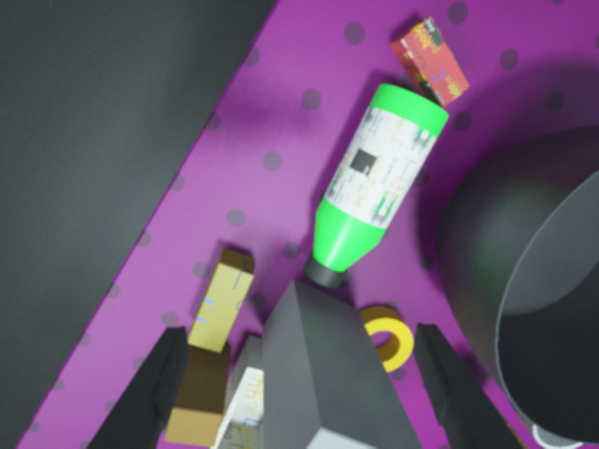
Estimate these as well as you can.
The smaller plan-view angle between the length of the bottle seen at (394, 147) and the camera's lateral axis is 65 deg.
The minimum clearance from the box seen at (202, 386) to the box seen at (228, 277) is 0.6 in.
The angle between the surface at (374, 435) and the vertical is 0 deg.
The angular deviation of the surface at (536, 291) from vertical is 90 deg.
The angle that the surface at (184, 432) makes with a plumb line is 90 deg.
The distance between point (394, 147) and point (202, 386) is 8.2 in.
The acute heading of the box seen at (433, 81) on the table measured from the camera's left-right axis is 51 deg.
